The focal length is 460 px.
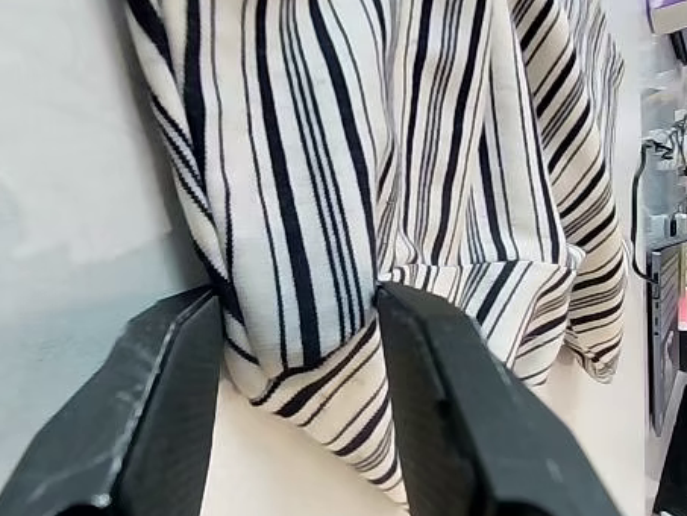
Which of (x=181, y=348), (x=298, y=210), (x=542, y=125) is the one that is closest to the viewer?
(x=181, y=348)

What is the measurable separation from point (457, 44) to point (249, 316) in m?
0.134

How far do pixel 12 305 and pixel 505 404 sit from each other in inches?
3.03

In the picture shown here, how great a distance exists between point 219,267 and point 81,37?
0.157ft

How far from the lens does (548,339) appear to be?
0.205 metres

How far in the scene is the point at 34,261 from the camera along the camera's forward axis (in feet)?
0.244

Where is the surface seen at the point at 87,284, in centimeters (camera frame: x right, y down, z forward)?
(-4.7, 0.5, 8.0)

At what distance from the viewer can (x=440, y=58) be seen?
0.553ft

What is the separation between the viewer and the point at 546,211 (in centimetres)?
19.5

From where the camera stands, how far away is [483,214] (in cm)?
18.2

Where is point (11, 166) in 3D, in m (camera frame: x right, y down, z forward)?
(-0.054, -0.015, 0.072)

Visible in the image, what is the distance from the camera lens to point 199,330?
3.11 inches

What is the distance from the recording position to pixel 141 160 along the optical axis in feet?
0.286

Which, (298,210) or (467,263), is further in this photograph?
(467,263)

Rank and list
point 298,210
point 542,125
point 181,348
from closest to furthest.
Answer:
point 181,348 → point 298,210 → point 542,125

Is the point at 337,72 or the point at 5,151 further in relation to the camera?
the point at 337,72

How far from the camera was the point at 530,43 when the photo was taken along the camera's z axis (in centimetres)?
22.3

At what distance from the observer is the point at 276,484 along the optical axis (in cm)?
11.2

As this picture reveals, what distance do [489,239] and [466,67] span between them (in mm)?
64

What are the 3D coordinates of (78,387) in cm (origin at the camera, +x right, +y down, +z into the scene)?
(-4.8, 2.3, 7.9)

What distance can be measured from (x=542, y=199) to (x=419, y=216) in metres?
0.064

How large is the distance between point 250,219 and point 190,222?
1.2 centimetres

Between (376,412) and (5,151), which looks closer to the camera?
(5,151)
